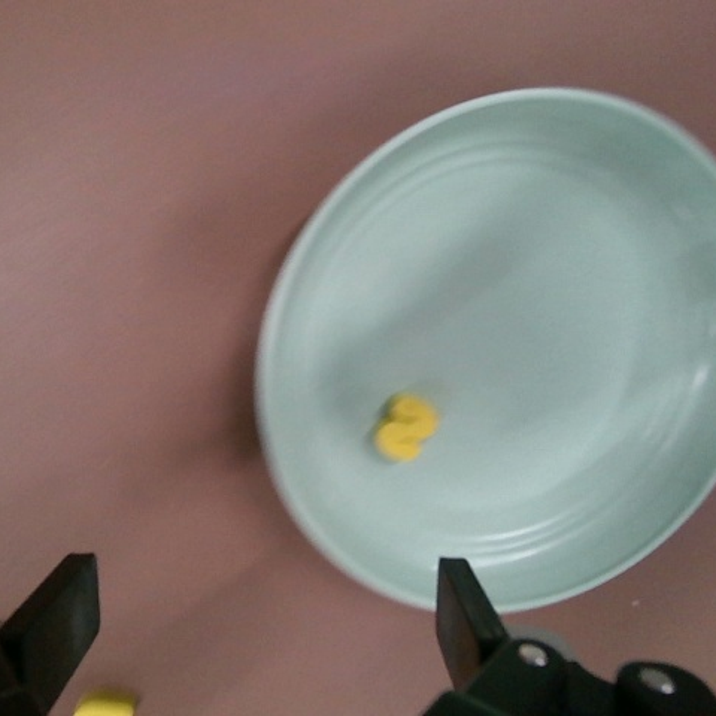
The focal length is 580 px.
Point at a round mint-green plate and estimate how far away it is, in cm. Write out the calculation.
Pixel: (606, 194)
Opposite edges: (352, 577), (673, 126)
Span in pixels = sqrt((673 - 352)^2 + (577 - 126)^2) = 554 px
Real span ≈ 19.7 cm
Depth = focal length * real span / span in pixels = 580 * 19.7 / 554 = 20.6 cm
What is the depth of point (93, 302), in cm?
20.9
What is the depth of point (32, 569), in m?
0.230
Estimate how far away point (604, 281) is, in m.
0.232
